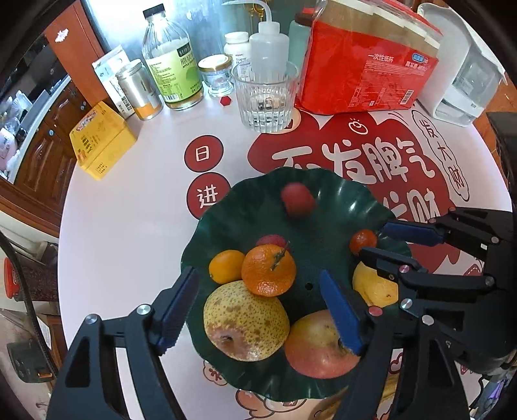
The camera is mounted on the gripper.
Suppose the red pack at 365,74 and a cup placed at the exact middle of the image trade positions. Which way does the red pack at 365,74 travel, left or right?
Left.
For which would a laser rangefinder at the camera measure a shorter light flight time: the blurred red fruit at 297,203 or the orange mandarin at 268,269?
The orange mandarin.
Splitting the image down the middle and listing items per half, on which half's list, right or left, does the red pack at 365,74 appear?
Right.
